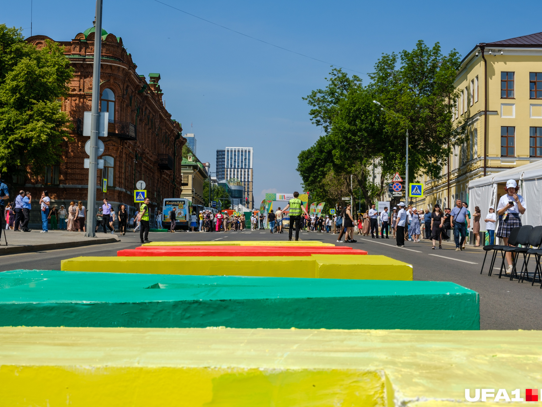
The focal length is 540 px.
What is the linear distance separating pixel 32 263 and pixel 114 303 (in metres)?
8.75

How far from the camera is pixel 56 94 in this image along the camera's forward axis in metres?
36.2

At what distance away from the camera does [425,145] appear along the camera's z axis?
3990 cm

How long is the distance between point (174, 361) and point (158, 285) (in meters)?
1.38

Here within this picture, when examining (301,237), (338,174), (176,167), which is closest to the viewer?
(301,237)

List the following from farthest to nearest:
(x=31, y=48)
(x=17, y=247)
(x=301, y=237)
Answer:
1. (x=31, y=48)
2. (x=301, y=237)
3. (x=17, y=247)

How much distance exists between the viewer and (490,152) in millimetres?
37489

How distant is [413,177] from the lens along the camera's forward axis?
39.6 meters

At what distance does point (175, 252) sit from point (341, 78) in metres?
44.3

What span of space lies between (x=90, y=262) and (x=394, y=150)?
38.7 metres

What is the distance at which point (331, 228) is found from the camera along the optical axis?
60.7 meters

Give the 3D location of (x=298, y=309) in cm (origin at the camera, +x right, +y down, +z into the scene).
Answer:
(11, 43, 221)

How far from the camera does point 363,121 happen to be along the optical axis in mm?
39207

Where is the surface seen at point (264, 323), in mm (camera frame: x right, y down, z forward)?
(-27, 482, 2172)

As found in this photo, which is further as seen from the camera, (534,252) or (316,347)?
(534,252)

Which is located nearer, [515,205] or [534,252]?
[534,252]

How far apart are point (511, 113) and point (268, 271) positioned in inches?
1516

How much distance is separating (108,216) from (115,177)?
37.5 ft

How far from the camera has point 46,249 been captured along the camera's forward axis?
14.3 meters

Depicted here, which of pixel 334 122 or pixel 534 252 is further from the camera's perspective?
pixel 334 122

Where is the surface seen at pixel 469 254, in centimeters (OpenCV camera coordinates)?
(611, 156, 1670)

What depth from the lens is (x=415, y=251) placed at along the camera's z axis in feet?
56.6

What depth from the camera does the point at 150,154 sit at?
2142 inches
